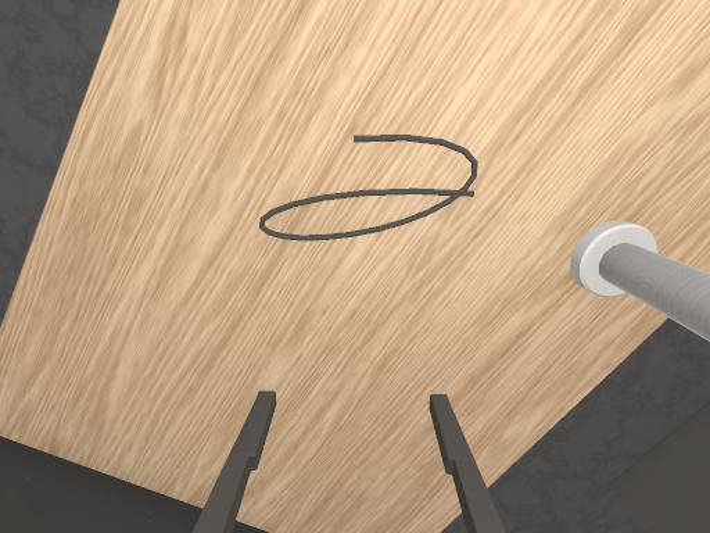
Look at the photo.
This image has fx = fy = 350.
1. Can you estimate how far the spot at 509,360 is from the spot at 32,176? [millimeters]
1383 mm
2. For the spot at 32,176 and the spot at 111,70, whose distance to the camera is larger?
the spot at 32,176
3. Determine whether the spot at 509,360 is located at a distance greater than 780 mm from the camera. Answer yes or no.
no
4. I need the depth offset of the spot at 680,490 relative to the spot at 276,179, please. [millimeters]
1085 mm
5. Length of the straight line joining the spot at 111,70 and the spot at 663,496? [millimeters]
2257 mm
6. Work out how far the spot at 663,496 is from the camera's viewpoint. [millimeters]
1486 mm
7. the depth at the spot at 107,58? [millimeters]
320 mm
8. Between the spot at 276,179 and the spot at 107,58, what's the distance? [millimeters]
182 mm
